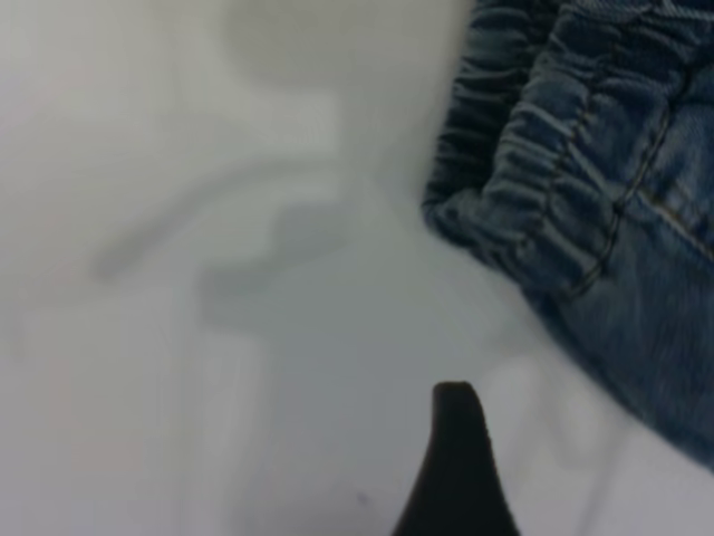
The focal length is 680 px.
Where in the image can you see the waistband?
(524, 168)

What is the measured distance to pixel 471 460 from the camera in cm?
10.0

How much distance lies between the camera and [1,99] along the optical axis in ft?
0.812

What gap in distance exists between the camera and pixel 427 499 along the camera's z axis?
0.295 feet
